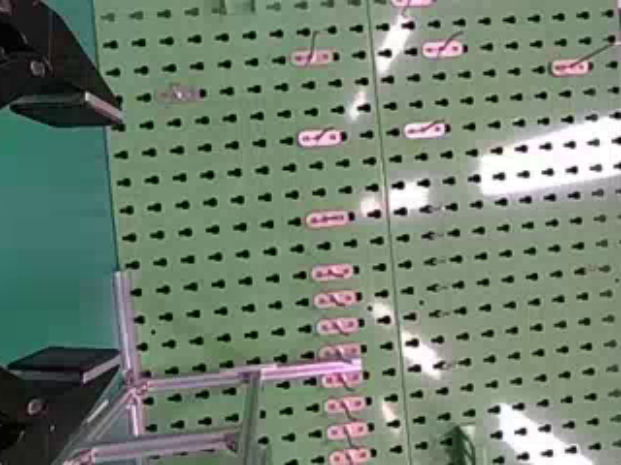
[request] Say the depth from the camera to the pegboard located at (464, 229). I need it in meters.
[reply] Approximately 0.799 meters
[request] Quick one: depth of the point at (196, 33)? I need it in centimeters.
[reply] Approximately 75.4 centimeters
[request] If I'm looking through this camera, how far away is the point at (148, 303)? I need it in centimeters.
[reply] Approximately 74.8 centimeters
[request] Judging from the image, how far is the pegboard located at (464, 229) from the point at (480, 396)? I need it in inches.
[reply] Approximately 12.7 inches
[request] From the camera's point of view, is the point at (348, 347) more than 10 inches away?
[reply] Yes
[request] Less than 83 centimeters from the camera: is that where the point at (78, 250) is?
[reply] Yes
